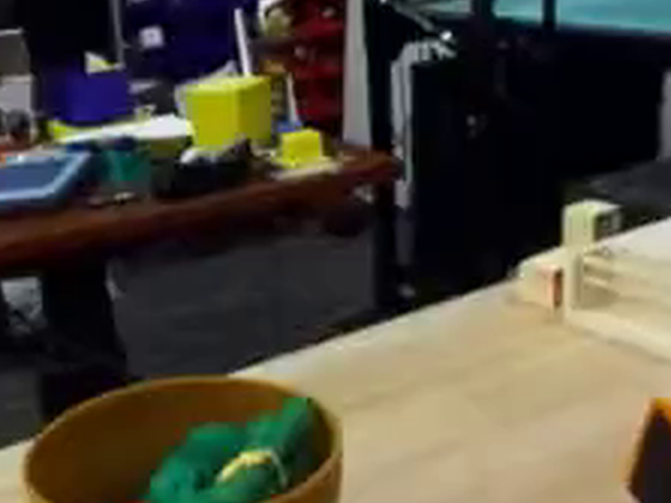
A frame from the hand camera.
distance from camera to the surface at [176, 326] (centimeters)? 324.0
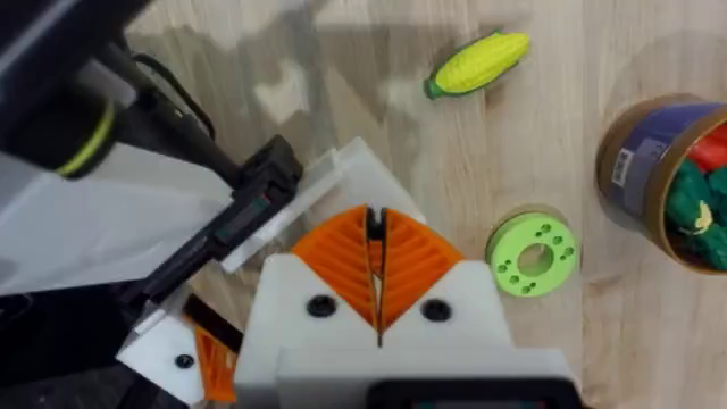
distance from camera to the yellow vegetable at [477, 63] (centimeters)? 33.3
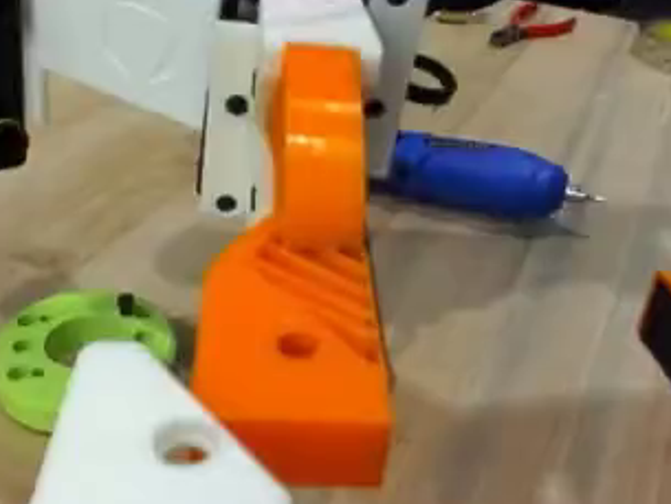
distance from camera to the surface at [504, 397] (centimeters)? 40.5
